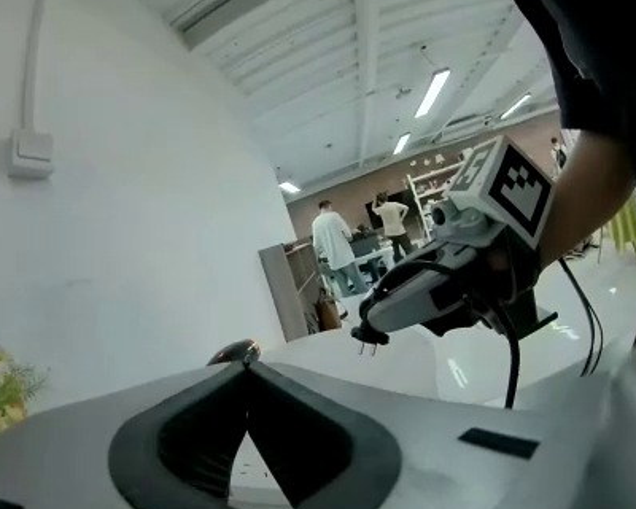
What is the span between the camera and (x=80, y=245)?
338 millimetres

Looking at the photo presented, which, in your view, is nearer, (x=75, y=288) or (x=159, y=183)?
(x=75, y=288)

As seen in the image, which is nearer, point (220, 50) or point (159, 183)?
point (159, 183)

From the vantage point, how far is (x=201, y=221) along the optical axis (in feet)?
2.729

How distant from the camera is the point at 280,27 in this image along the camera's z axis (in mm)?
1497

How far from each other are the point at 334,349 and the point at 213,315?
42.0 centimetres

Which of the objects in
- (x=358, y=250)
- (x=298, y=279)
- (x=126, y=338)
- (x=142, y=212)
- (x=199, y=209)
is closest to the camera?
(x=126, y=338)

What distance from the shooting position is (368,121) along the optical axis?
3765 millimetres

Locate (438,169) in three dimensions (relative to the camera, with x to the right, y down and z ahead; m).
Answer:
(2.774, -1.851, 5.312)

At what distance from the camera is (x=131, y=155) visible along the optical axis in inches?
21.09

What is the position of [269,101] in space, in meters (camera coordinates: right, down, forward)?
(-0.466, -1.760, 2.421)

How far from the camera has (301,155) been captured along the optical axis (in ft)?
13.670

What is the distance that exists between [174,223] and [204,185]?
323 millimetres

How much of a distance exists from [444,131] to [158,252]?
20.463 feet

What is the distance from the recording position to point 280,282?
50.72 inches

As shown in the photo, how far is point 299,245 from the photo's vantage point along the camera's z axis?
5.540 feet

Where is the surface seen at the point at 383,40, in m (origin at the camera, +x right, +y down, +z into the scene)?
(0.822, -2.130, 2.025)

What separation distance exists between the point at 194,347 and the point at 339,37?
2.678 metres

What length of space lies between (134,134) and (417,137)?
5.666 m

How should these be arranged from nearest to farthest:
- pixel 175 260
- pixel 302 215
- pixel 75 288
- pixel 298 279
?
pixel 75 288 → pixel 175 260 → pixel 298 279 → pixel 302 215

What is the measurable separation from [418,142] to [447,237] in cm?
601.6

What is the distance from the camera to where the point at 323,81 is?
8.037 ft

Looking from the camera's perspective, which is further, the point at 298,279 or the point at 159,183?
the point at 298,279
